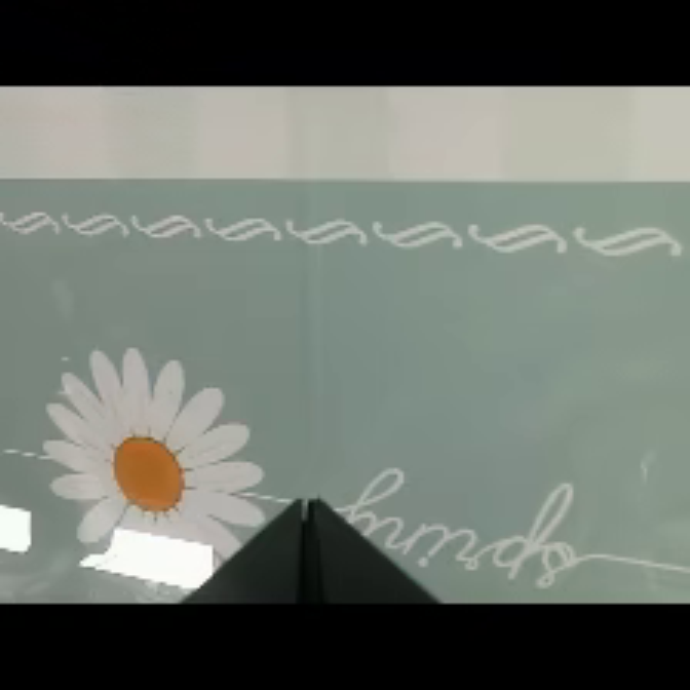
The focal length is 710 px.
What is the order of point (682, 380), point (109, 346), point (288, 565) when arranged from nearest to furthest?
point (288, 565) → point (682, 380) → point (109, 346)

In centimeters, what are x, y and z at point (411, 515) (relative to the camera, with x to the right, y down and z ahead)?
(4.8, 5.7, 30.5)

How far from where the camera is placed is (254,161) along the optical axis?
11.25 inches

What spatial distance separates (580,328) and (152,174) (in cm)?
18.6

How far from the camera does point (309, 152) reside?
277 mm

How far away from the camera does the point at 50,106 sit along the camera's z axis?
31.1 cm

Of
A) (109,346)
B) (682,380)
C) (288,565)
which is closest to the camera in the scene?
(288,565)

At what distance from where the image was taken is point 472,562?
0.984 ft

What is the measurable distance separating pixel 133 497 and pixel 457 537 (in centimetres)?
16.2

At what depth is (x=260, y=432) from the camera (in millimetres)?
320

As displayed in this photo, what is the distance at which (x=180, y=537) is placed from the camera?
0.353 meters

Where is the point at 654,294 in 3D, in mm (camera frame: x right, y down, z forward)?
(124, -31, 248)

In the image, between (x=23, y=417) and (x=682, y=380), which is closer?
(x=682, y=380)

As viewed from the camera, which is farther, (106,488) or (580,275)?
(106,488)

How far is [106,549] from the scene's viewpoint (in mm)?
374

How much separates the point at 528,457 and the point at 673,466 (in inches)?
1.99

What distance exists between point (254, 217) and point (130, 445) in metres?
0.131

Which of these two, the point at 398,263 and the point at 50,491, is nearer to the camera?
the point at 398,263

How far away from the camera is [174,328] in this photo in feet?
1.054

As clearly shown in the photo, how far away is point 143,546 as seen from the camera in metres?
0.364

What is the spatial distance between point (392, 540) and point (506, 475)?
0.059m

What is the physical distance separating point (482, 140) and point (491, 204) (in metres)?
0.023

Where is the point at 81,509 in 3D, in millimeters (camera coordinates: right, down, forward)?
(-115, 67, 374)
